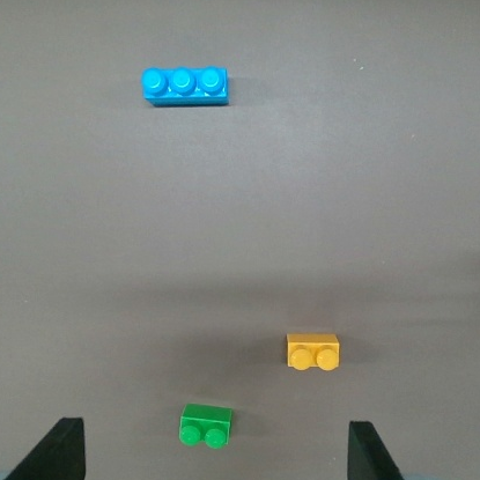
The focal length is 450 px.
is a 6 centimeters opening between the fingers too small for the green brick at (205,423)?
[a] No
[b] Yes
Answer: a
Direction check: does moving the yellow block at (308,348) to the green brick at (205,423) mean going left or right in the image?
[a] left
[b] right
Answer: a
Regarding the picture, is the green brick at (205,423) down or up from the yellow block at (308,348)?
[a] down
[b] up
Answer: a
